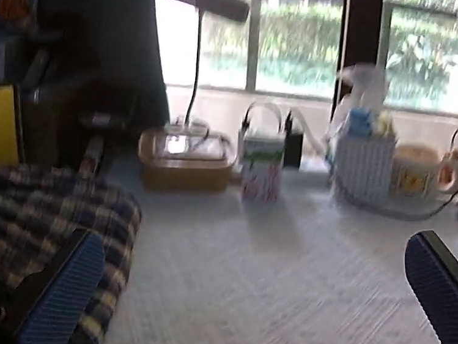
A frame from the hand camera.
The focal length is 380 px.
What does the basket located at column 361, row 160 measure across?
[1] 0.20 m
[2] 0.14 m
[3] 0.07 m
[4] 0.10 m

4

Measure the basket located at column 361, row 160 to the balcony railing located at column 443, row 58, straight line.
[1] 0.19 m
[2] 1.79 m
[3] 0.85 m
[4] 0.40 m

2

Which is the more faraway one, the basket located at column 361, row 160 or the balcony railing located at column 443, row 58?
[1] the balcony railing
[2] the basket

1

